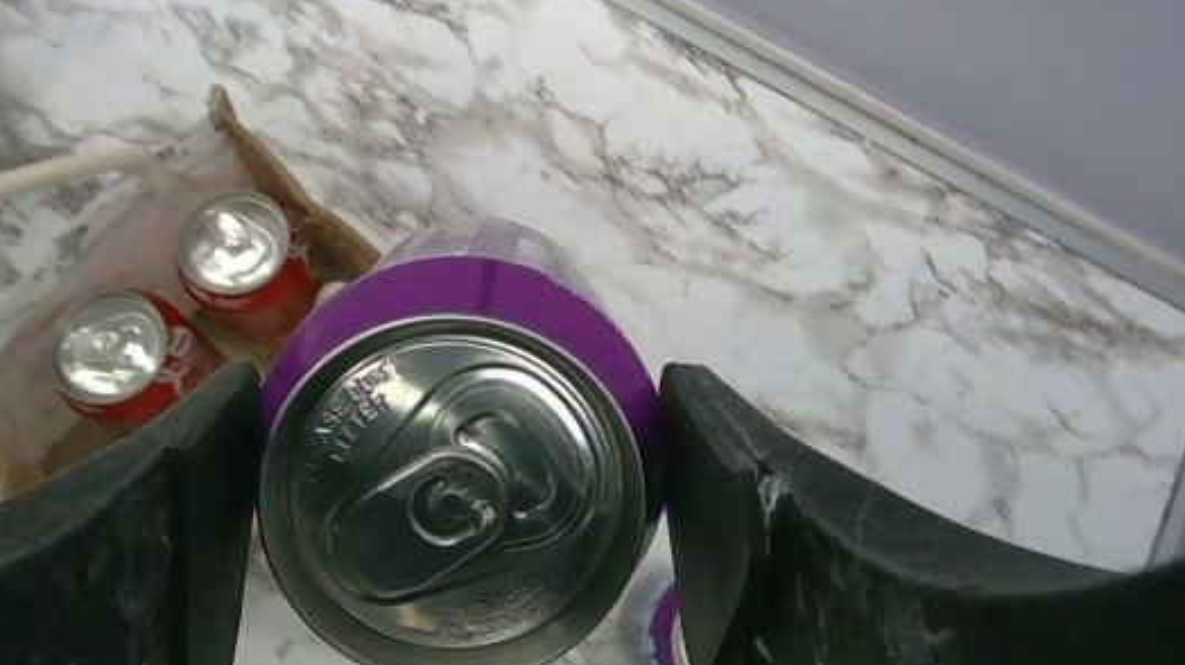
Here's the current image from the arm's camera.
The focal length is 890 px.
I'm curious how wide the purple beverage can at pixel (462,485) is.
Just about 6.1 centimeters.
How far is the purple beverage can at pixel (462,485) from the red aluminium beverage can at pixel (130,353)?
I get 33.2 centimeters.
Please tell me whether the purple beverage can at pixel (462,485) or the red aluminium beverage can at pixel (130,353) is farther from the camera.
Probably the red aluminium beverage can.
